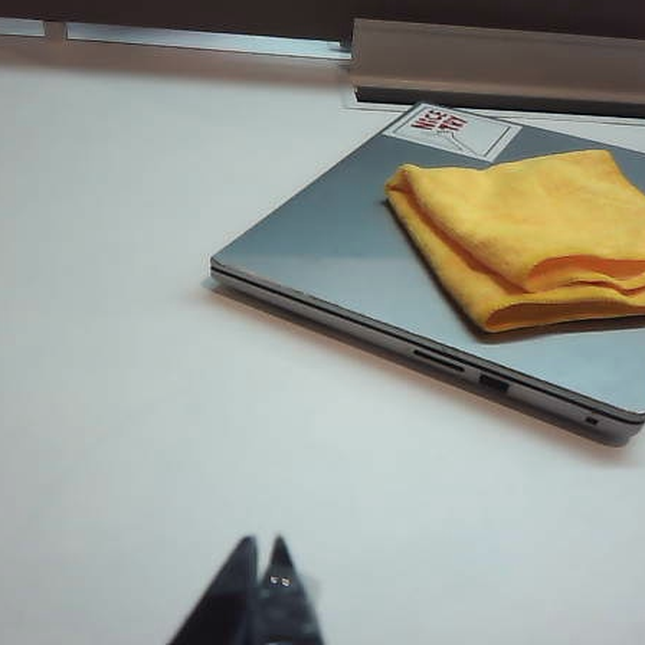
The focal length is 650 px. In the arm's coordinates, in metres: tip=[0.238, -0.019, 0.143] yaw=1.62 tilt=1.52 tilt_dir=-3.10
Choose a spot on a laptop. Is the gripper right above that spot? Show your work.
Laptop: at (344, 242)
Where the gripper would land: below the picture
Offset right in the picture ≈ 0.023 m
Offset up in the picture ≈ 0.277 m
Picture right, in the arm's axes = (cos(yaw), sin(yaw)) = (cos(1.62), sin(1.62)) = (-0.049, 0.999)
Picture up, in the arm's axes = (-sin(yaw), cos(yaw)) = (-0.999, -0.049)
Move = offset right * picture right + offset up * picture up = 0.023 * (-0.049, 0.999) + 0.277 * (-0.999, -0.049) = (-0.278, 0.009) m
Goal = tip + move = (0.238, -0.019) + (-0.278, 0.009) = (-0.040, -0.010) m
Distance to move = sqrt((-0.278)^2 + 0.009^2) = 0.278 m
Lined up (within 0.02 m)? 0.278 >= 0.02, so no
